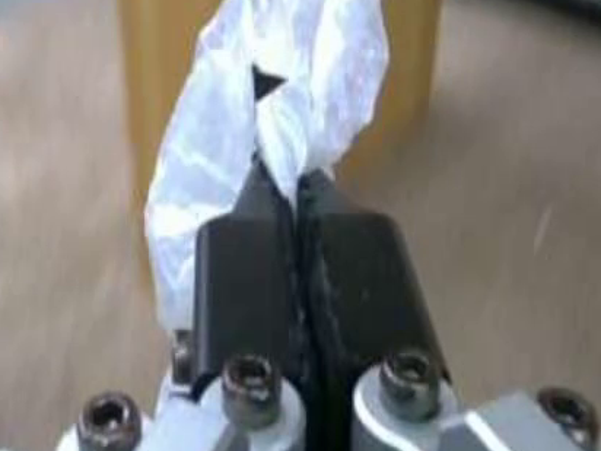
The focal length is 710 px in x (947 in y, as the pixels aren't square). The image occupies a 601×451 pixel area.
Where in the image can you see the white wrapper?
[277, 86]

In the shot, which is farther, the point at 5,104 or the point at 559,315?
the point at 5,104

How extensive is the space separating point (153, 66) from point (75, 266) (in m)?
0.183

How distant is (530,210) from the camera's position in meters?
0.664

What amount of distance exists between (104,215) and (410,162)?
0.303 meters

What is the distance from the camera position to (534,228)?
0.643m

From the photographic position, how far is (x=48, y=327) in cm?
54.7

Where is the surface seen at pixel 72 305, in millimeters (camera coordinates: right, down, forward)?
(-188, 50, 564)

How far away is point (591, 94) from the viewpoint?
2.677ft

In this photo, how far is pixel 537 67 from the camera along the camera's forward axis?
0.861 m

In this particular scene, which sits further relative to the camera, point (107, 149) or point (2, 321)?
point (107, 149)

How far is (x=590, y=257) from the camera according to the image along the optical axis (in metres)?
0.618

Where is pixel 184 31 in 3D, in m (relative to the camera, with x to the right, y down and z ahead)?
(-0.083, -0.103, 0.495)

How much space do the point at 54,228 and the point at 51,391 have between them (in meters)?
0.167

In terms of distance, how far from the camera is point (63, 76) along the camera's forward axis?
0.849 metres

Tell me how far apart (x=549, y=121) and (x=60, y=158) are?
1.687 ft

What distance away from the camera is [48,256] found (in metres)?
0.608

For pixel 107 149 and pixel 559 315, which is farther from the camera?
pixel 107 149
